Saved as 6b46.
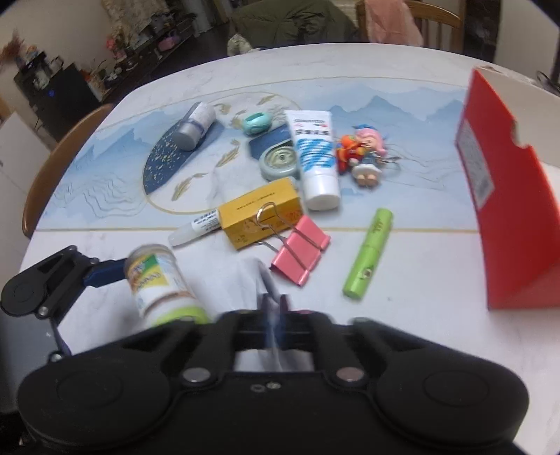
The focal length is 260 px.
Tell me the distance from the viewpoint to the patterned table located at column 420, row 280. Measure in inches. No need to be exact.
8 inches.
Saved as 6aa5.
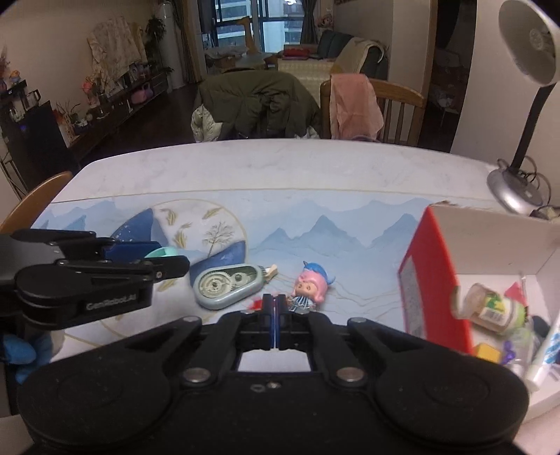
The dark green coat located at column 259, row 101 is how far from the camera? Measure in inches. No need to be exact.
42 inches.
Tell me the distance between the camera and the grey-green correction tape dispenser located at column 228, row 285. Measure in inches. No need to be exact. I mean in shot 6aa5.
11 inches.
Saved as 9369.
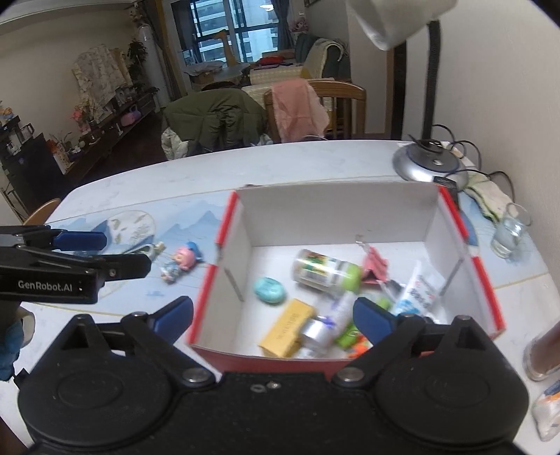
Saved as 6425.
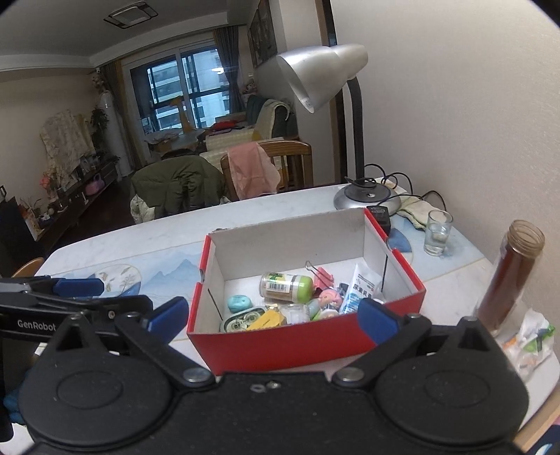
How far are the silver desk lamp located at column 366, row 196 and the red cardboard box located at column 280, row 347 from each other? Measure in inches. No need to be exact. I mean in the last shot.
18 inches.
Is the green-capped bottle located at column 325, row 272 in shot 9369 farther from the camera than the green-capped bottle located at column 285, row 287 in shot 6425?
No.
